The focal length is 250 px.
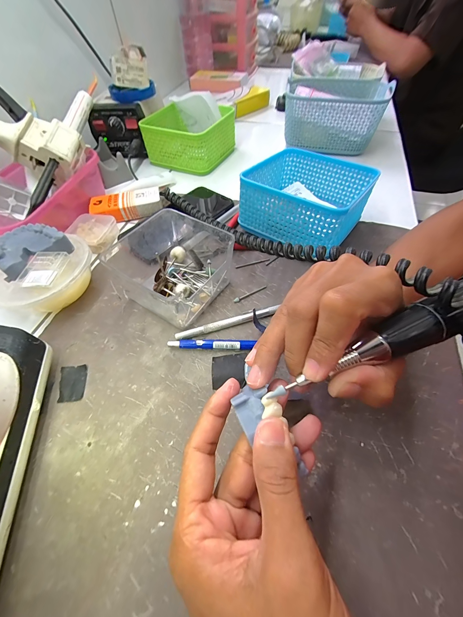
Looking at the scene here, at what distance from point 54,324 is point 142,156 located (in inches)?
14.58

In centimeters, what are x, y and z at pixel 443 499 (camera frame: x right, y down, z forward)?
(14.4, 13.0, 17.1)

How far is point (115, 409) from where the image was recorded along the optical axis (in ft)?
0.698

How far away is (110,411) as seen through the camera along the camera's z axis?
0.695 feet

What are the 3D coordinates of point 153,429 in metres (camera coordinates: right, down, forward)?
(-0.063, 0.098, 0.202)

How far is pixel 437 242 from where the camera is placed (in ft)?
0.831

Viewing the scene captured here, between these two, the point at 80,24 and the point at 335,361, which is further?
the point at 80,24

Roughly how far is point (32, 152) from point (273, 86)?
93.8 centimetres

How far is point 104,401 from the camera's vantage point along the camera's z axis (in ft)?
0.711

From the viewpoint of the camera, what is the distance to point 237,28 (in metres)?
0.715

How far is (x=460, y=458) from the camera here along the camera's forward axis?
0.184 metres

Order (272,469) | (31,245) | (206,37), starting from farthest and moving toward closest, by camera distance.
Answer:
(206,37) > (31,245) > (272,469)

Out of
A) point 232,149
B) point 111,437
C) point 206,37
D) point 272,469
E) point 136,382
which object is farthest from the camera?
point 206,37

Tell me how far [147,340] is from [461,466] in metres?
0.273

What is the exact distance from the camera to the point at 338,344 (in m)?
0.127

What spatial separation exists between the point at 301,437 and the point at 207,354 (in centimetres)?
11.8

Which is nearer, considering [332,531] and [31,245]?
[332,531]

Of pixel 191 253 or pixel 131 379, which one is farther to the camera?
pixel 191 253

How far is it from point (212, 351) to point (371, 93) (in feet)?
1.856

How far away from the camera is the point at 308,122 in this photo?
428 mm

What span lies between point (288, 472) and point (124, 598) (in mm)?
136

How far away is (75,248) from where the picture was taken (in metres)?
0.275

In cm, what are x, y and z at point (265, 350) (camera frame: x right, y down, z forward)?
(2.0, 2.5, 15.1)
